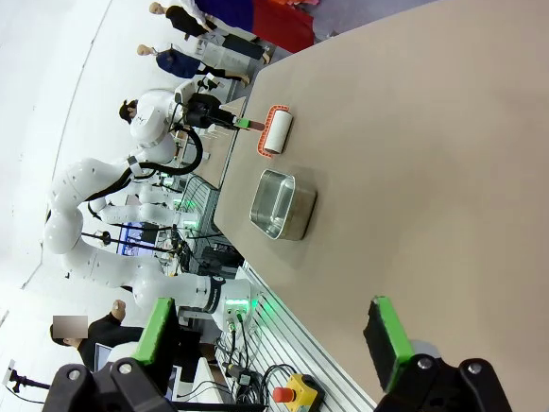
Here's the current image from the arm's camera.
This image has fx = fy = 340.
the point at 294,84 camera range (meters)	0.885
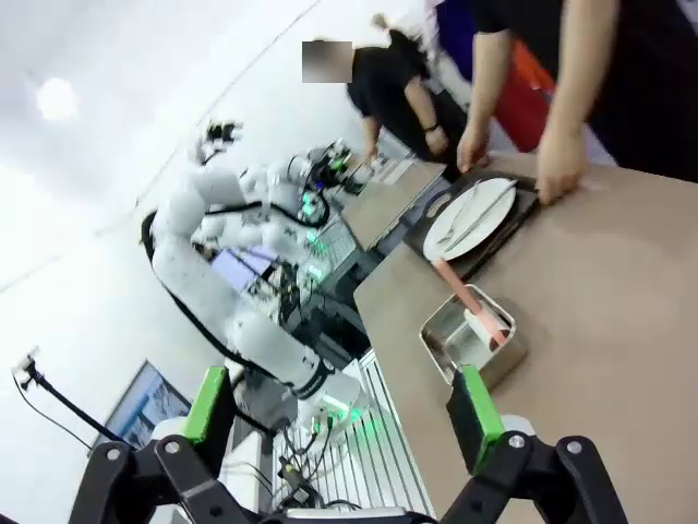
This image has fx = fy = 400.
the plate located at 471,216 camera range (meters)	0.882
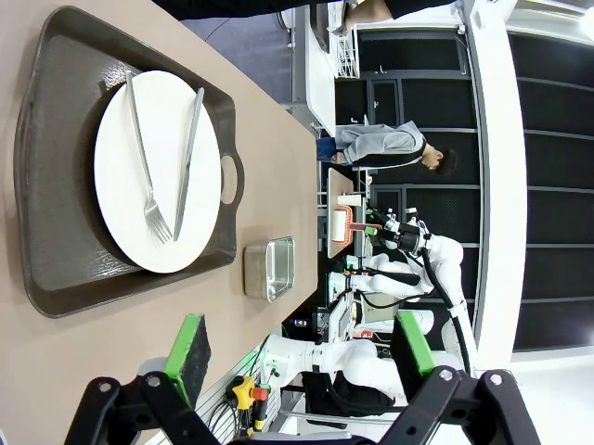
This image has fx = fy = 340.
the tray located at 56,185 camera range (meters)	0.263
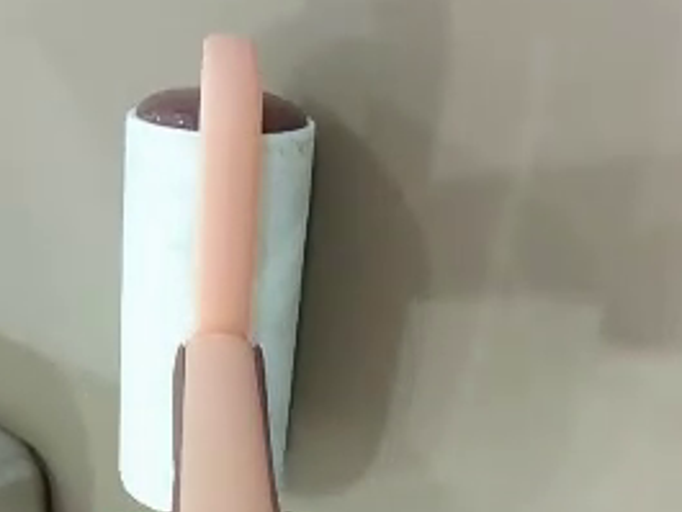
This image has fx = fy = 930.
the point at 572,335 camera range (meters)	0.207
